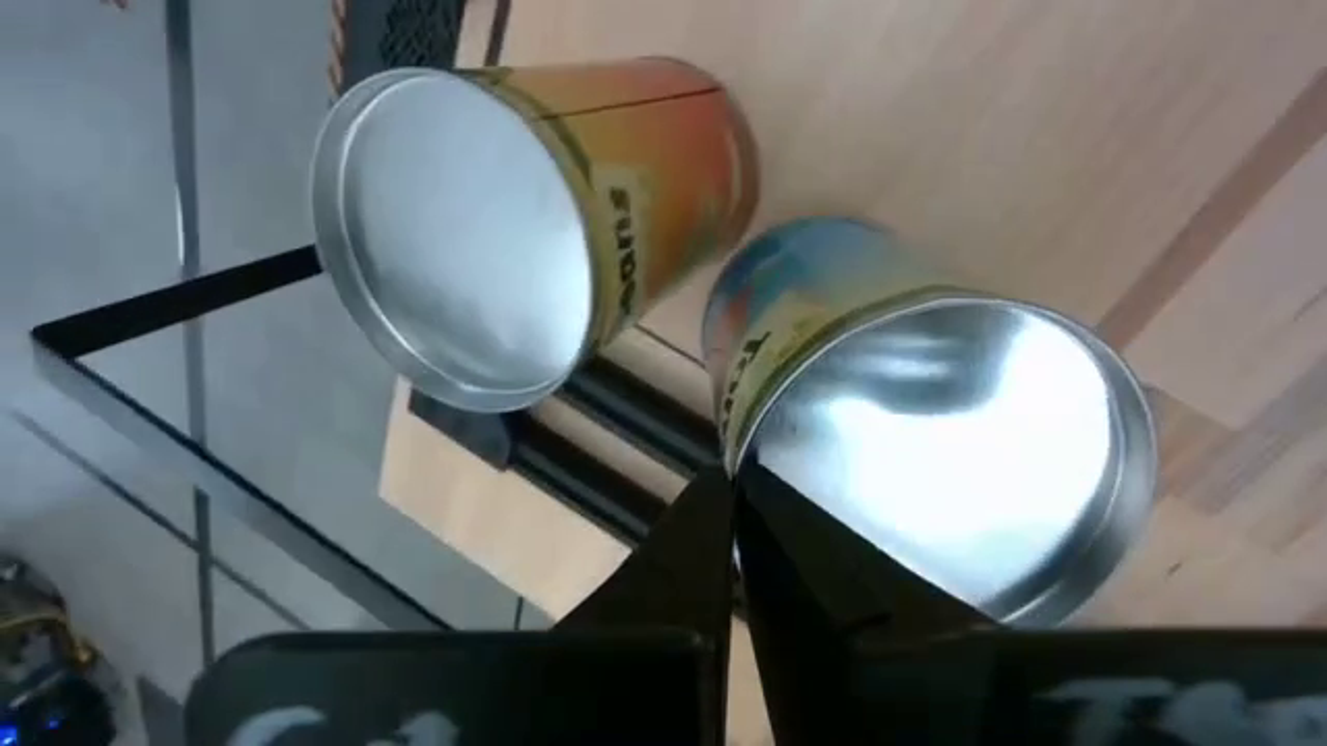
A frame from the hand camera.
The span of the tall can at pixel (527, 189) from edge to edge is 0.063 meters.
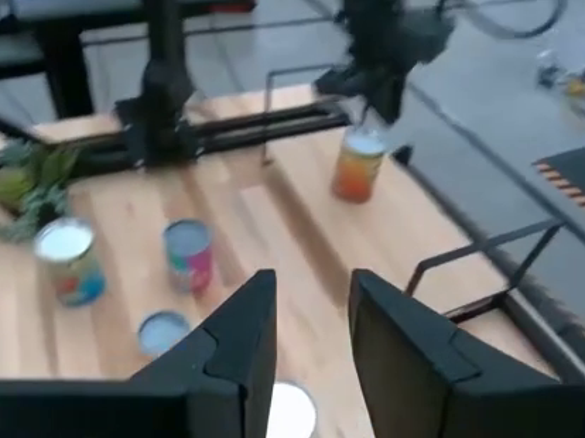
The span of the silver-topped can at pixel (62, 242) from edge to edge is 0.067 meters.
